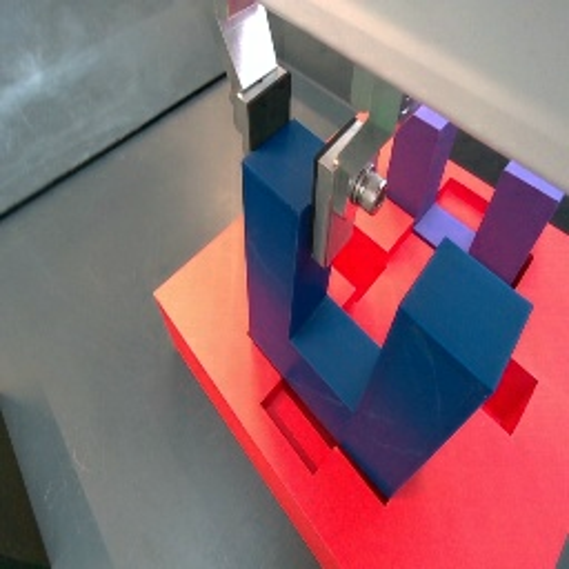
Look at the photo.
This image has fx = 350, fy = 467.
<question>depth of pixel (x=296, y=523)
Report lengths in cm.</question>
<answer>20.1</answer>
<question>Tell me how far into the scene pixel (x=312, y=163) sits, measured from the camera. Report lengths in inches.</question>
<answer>5.4</answer>
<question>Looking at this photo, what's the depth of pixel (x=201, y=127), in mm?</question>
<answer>408</answer>
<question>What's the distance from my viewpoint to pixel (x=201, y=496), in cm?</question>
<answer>22.2</answer>
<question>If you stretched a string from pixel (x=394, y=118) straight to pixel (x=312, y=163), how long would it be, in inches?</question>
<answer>1.6</answer>
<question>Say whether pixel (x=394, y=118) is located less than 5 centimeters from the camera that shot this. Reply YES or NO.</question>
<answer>NO</answer>
